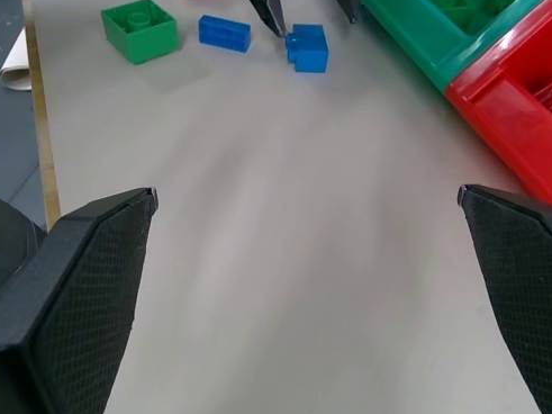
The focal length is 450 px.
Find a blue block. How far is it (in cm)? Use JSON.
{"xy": [217, 32], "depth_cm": 27.3}
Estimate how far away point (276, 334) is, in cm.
16.1
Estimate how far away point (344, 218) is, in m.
0.200
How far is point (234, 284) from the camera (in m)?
0.173
